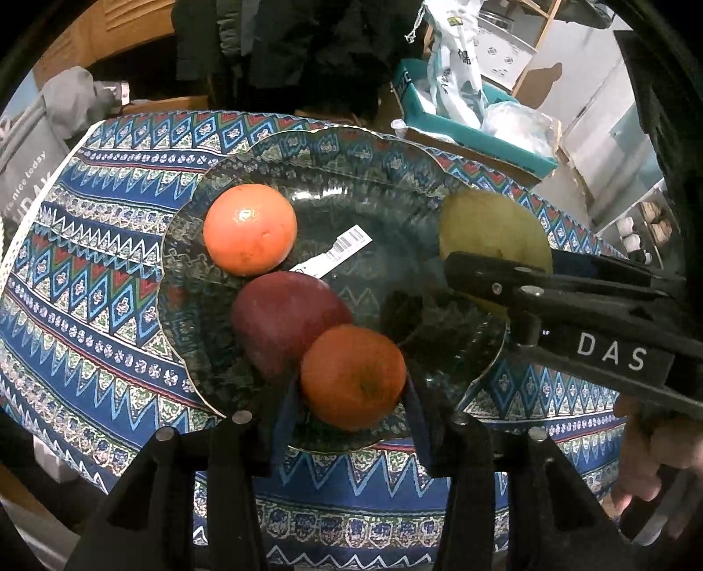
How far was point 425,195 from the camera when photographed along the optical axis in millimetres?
218

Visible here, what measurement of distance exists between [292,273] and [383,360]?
7.7 centimetres

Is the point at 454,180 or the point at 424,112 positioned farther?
the point at 424,112

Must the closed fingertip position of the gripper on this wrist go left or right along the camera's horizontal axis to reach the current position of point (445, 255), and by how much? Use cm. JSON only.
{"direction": "right", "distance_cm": 4.9}

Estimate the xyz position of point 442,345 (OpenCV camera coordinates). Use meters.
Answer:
(0.068, 0.036, 0.189)

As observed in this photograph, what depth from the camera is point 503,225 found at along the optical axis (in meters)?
0.116

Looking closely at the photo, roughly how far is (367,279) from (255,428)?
0.157 meters

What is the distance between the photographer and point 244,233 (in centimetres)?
15.8

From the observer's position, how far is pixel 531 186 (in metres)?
0.473

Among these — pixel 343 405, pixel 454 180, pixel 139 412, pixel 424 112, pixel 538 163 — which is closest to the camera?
pixel 343 405

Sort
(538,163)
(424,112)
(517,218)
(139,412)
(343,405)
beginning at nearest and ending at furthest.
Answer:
(343,405) → (517,218) → (139,412) → (424,112) → (538,163)

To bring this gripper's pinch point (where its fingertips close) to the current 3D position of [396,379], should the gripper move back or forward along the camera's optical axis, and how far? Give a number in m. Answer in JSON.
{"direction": "back", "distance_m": 0.033}

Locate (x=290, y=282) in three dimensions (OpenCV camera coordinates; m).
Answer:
(-0.032, -0.007, 0.142)

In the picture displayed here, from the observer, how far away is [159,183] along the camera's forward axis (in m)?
0.210

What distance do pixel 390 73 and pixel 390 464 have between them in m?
0.622

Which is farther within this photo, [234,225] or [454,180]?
[454,180]

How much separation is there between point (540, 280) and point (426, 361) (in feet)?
0.399

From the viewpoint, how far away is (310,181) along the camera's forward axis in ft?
0.752

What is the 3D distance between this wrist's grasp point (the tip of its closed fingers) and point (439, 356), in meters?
0.082

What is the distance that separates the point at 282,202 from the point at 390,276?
102 millimetres

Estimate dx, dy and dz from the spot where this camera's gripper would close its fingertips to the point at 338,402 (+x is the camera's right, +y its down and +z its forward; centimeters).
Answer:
(-0.4, 0.3, -3.9)

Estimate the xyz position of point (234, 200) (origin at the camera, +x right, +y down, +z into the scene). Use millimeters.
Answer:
(-75, -62, 156)

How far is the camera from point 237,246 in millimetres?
159

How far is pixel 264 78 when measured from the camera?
1.121 feet

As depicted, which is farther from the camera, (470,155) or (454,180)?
(470,155)

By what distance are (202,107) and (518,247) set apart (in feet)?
2.478

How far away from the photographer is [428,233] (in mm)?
228
